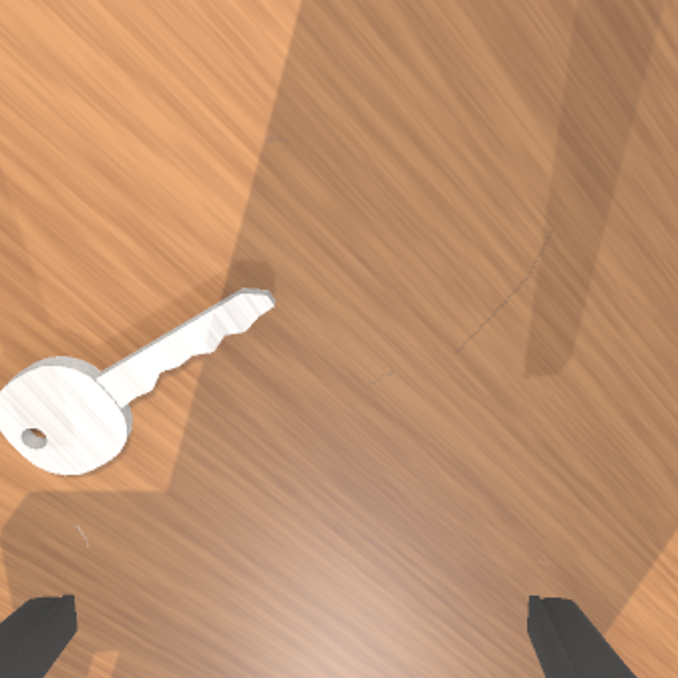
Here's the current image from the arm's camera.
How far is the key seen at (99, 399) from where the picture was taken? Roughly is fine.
about 11 centimeters
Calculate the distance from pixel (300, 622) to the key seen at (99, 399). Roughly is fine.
about 6 centimeters
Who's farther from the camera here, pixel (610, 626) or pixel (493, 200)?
pixel (610, 626)
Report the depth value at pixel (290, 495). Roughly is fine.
about 12 centimeters
